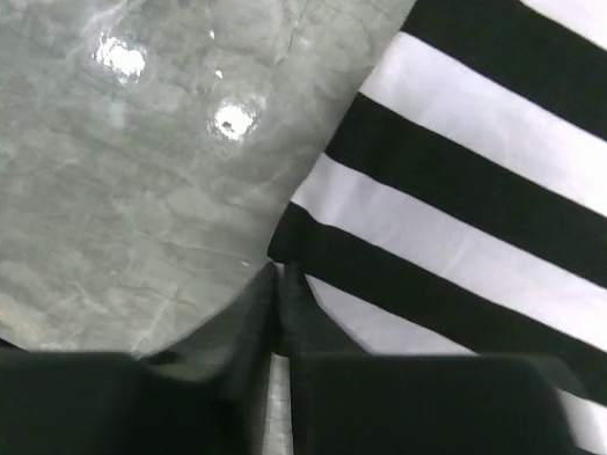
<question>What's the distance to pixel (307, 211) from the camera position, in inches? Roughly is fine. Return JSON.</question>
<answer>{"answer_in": 6}</answer>
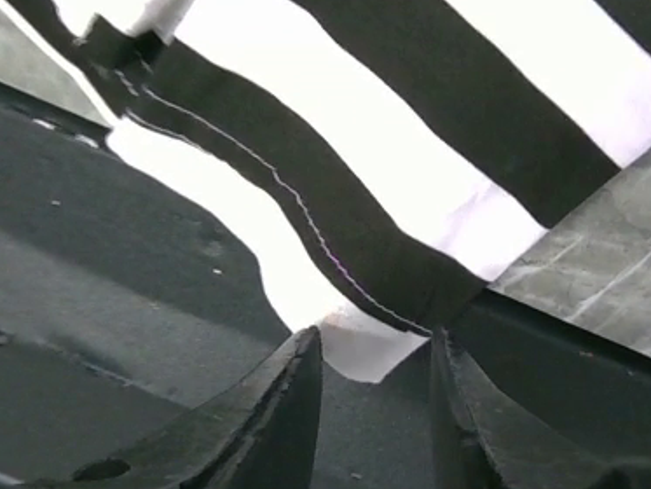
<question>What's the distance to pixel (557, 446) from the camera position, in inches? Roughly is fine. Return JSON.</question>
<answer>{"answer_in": 3}</answer>
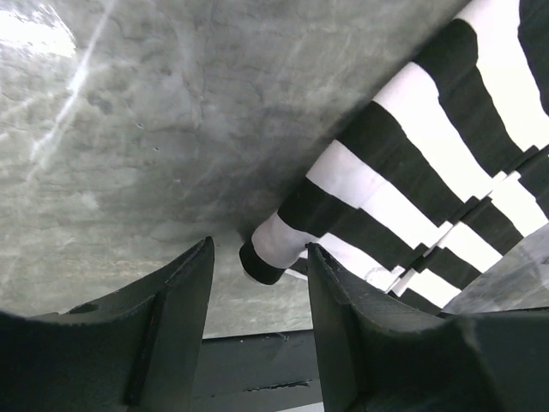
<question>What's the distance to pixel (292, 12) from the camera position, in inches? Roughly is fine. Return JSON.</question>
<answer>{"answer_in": 4}</answer>
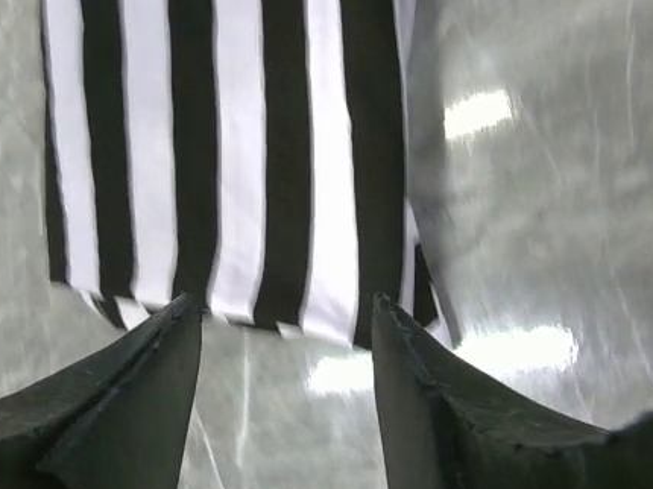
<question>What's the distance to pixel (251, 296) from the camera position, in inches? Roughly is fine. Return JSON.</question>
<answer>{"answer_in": 9}</answer>
